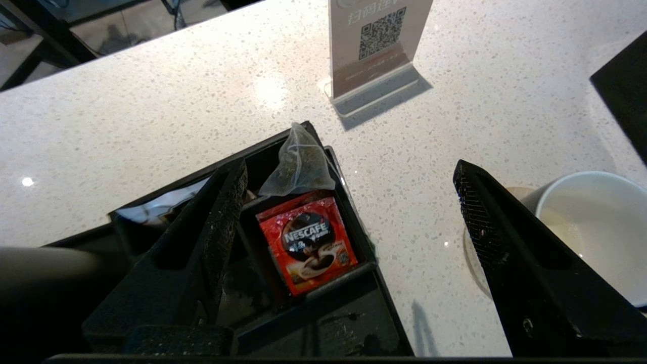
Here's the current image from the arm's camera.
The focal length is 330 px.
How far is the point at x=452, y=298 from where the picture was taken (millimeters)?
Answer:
The point at x=452, y=298 lies at roughly 301 millimeters from the camera.
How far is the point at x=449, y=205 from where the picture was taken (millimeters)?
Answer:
The point at x=449, y=205 lies at roughly 323 millimeters from the camera.
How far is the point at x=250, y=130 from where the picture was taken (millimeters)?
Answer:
The point at x=250, y=130 lies at roughly 349 millimeters from the camera.
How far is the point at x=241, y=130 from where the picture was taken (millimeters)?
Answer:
The point at x=241, y=130 lies at roughly 350 millimeters from the camera.
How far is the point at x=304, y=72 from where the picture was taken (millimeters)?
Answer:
The point at x=304, y=72 lies at roughly 367 millimeters from the camera.
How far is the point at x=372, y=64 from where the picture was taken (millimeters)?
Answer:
The point at x=372, y=64 lies at roughly 327 millimeters from the camera.
